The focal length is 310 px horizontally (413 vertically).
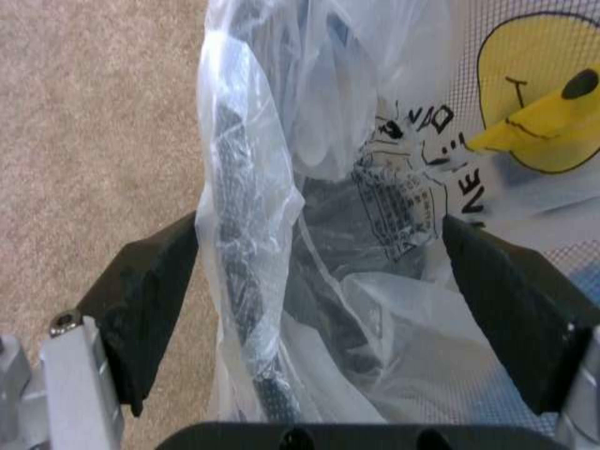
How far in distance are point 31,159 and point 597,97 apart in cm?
49.1

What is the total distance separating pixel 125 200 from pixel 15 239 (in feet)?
0.370

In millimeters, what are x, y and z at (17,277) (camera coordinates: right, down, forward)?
(-295, 39, 314)

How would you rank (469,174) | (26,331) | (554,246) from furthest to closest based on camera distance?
1. (26,331)
2. (469,174)
3. (554,246)

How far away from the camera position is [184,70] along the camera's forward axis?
1.224 feet

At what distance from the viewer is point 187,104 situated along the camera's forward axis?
0.368 metres

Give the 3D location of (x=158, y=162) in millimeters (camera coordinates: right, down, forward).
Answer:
(-164, -56, 352)

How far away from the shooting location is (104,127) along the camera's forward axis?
1.135 feet

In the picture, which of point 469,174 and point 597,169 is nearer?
point 597,169

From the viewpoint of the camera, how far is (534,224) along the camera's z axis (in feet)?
0.704

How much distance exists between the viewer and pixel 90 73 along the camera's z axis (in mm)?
350

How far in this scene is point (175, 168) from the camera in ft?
1.163

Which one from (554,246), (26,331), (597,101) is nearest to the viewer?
(597,101)

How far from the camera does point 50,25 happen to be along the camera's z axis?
0.345 metres

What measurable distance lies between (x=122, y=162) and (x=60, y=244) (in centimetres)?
9.1

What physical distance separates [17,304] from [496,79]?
0.461 metres

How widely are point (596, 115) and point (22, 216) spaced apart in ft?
1.627

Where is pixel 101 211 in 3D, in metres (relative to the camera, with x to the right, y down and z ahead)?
(-0.219, -0.013, 0.334)

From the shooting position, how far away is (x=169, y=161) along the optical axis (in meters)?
0.354

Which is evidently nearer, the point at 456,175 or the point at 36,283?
the point at 456,175

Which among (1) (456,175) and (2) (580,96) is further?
(1) (456,175)

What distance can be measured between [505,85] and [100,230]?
388 millimetres

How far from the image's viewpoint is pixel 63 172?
33.3 centimetres
